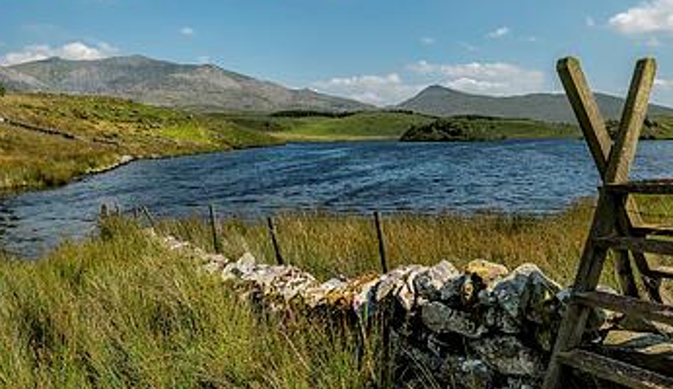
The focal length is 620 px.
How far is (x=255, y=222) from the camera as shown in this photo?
13.0 metres

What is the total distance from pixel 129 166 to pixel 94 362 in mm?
39960

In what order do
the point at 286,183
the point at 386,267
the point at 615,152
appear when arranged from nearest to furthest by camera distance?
the point at 615,152 → the point at 386,267 → the point at 286,183

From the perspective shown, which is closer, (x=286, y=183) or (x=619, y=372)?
(x=619, y=372)

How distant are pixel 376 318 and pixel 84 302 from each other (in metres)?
2.79

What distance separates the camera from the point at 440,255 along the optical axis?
8188mm

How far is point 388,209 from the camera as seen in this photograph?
19127mm

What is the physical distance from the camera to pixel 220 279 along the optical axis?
5918mm

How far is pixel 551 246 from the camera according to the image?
7.91m

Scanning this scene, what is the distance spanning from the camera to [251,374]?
4095 mm

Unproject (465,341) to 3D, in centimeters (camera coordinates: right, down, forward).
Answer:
(83, 94, 400)

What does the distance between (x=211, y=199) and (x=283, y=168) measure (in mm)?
18262

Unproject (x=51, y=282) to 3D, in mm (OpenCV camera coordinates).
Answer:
(-2986, 928, 6462)

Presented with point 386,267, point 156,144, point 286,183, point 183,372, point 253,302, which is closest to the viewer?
point 183,372

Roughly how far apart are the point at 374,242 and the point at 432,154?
163 feet

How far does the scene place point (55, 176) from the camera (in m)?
29.4

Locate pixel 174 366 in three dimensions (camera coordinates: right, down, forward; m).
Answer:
(-1.10, 1.17, 4.19)

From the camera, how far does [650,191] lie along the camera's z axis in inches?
126

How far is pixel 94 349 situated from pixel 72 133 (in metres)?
47.2

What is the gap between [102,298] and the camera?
5702mm

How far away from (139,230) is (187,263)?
13.9ft

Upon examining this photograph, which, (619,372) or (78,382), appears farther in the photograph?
(78,382)

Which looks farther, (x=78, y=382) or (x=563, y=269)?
(x=563, y=269)
